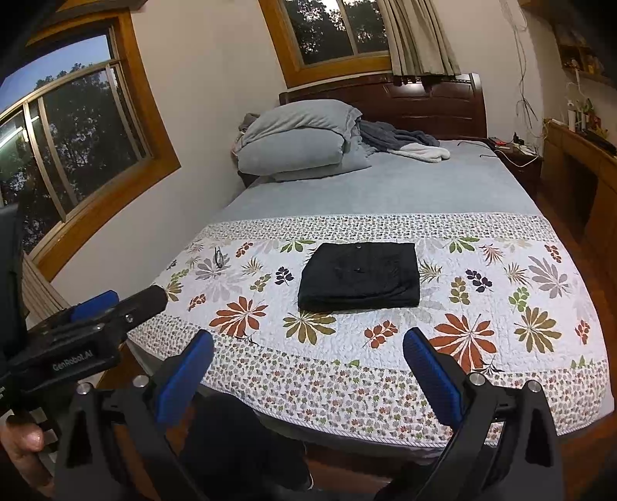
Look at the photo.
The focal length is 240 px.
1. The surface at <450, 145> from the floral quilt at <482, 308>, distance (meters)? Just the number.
1.465
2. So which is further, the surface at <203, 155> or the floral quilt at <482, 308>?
surface at <203, 155>
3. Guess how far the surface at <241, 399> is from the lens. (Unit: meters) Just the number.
0.478
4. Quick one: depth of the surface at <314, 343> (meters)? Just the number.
0.542
